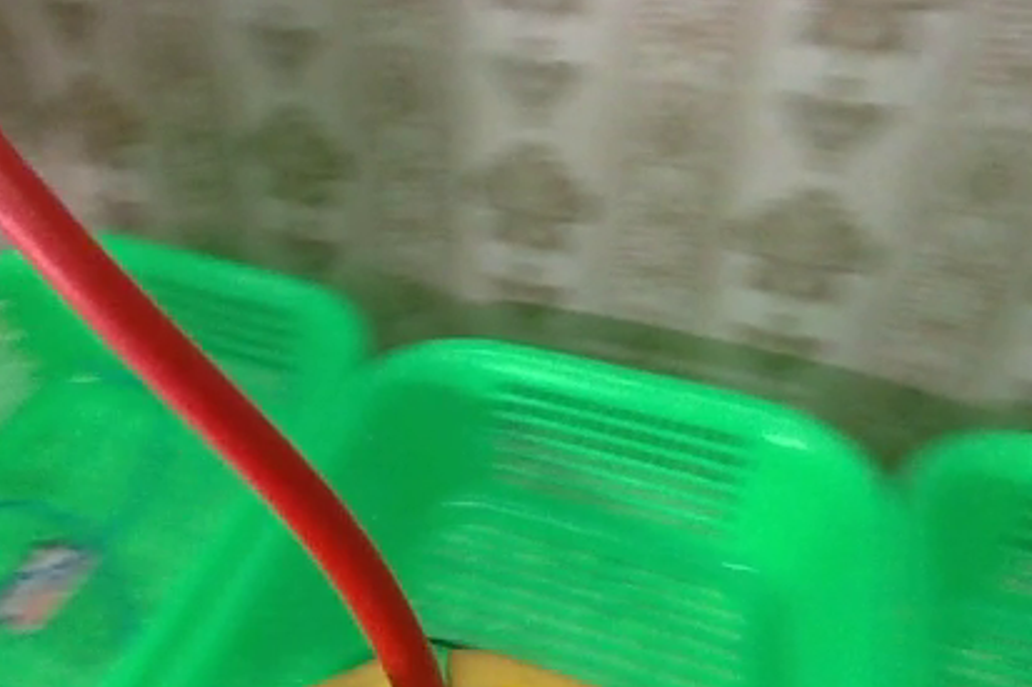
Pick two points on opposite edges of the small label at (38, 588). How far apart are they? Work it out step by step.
Real span ≈ 5.3 cm
Endpoints: (5, 626), (75, 548)
Span in the image = √((75 - 5)² + (626 - 548)²) = 105 px
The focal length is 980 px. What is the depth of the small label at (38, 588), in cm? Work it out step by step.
Distance from the camera = focal length · real span / span in the image = 980 · 5.3 / 105 = 49.5 cm
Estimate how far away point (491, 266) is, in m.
0.56
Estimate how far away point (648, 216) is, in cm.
50.7
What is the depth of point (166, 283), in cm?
60.7
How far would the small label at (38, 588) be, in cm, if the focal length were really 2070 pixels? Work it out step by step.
Distance from the camera = focal length · real span / span in the image = 2070 · 5.3 / 105 = 104.5 cm
